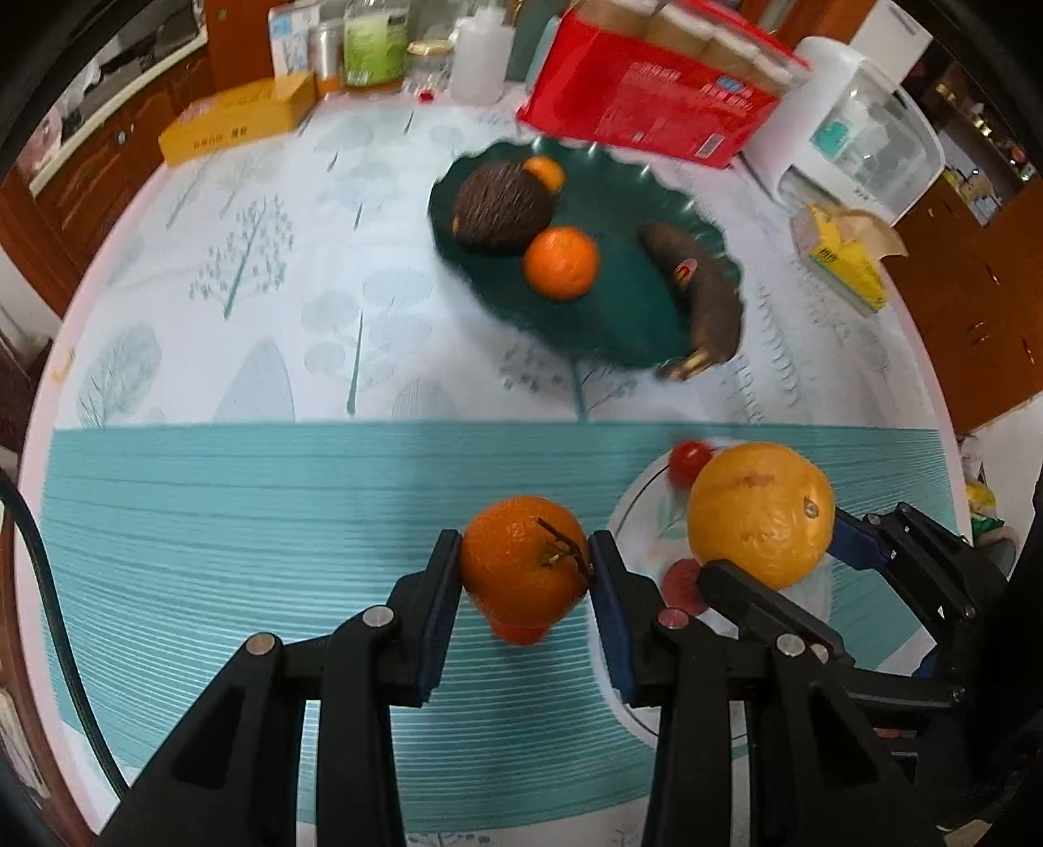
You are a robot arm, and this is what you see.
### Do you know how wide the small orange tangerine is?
3.8cm

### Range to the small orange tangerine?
10.3cm

